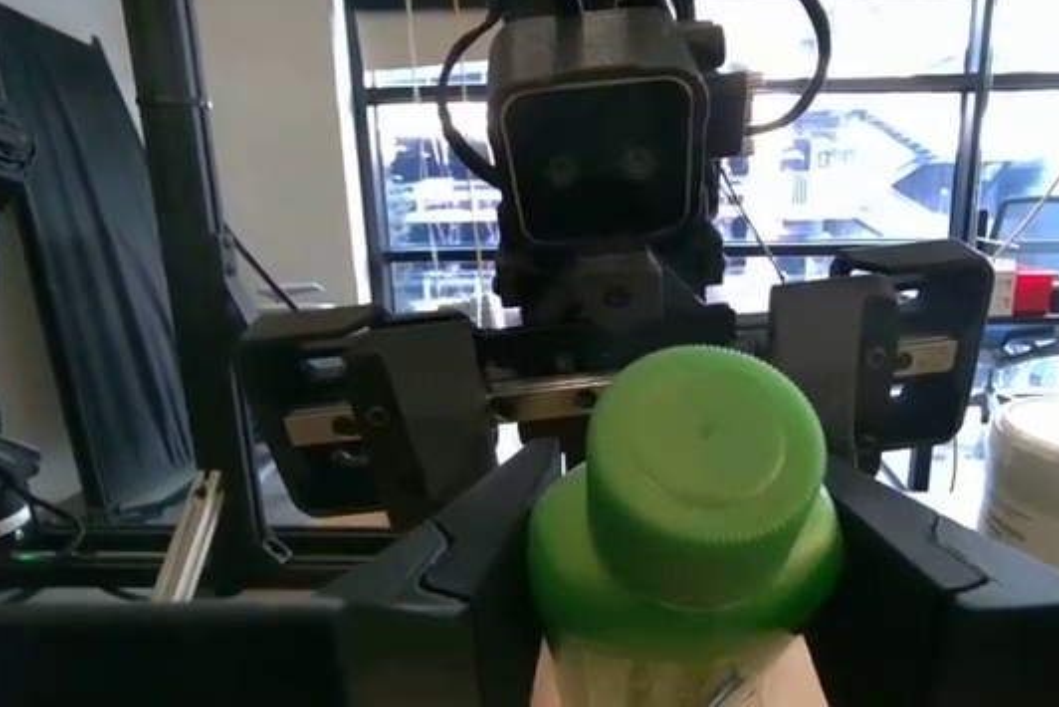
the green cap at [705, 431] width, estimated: 2.3 cm
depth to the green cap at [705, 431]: 6.4 cm
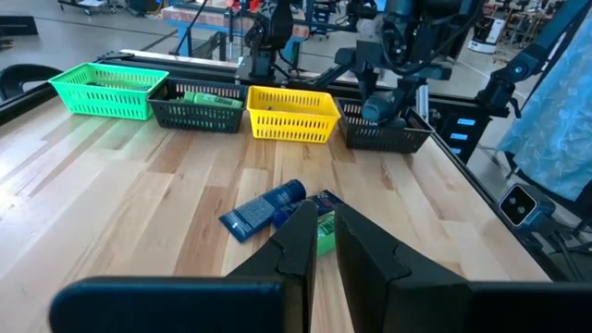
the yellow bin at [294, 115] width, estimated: 14.4 cm
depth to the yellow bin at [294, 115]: 48.2 cm
